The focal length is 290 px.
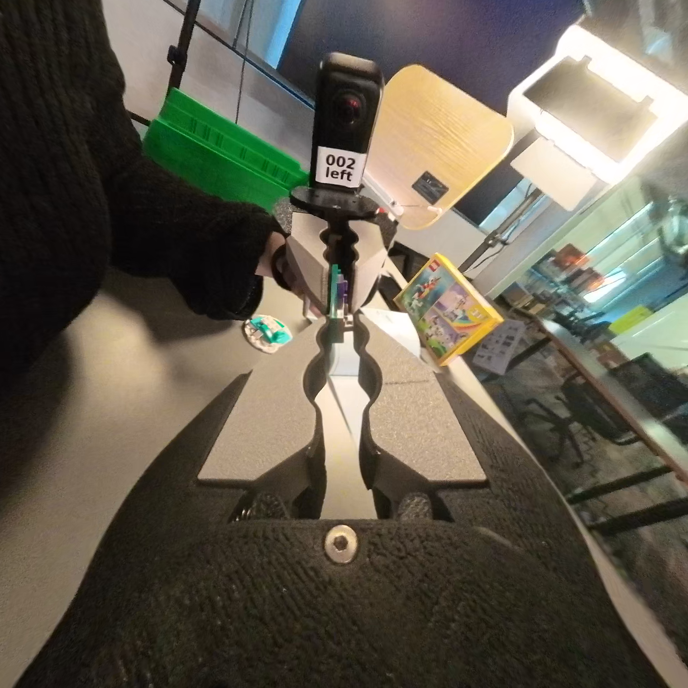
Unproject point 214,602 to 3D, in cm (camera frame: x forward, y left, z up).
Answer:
(4.4, 2.0, -3.9)

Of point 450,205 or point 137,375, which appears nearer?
point 137,375

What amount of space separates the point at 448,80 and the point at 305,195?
1.75m

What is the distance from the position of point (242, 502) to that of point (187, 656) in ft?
0.08

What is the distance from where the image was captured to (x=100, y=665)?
1.50 inches

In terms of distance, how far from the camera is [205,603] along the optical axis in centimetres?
4.3

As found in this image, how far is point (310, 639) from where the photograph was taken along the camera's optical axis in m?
0.04

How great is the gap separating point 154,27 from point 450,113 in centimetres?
254.0

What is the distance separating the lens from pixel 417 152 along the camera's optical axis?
22.90 inches

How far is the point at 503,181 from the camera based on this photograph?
1984 mm

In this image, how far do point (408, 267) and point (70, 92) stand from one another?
2309 millimetres

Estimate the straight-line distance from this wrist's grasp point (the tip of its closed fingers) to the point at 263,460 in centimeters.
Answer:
9.6

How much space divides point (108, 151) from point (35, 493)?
0.861ft

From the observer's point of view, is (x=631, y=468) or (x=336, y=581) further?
(x=631, y=468)

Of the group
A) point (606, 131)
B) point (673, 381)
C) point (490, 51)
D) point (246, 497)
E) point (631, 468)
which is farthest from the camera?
point (631, 468)

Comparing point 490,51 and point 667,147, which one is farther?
point 667,147

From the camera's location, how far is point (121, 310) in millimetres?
285

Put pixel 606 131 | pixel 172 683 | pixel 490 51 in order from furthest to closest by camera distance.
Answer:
pixel 490 51 > pixel 606 131 > pixel 172 683

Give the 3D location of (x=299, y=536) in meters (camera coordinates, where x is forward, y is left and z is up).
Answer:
(0.051, 0.008, -0.034)

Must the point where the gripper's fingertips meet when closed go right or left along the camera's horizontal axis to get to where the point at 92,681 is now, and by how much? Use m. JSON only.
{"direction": "left", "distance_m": 0.032}

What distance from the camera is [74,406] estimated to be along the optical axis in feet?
0.70

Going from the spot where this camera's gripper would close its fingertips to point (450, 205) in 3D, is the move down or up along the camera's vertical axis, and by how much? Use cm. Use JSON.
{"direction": "up", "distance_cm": 24.3}

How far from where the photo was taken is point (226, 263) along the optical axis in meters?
0.27

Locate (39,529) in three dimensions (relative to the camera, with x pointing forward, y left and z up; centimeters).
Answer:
(16.7, 17.6, -10.7)

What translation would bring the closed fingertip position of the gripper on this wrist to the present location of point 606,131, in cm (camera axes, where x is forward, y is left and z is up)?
(25.6, -37.2, 28.8)

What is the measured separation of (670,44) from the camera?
7.857ft
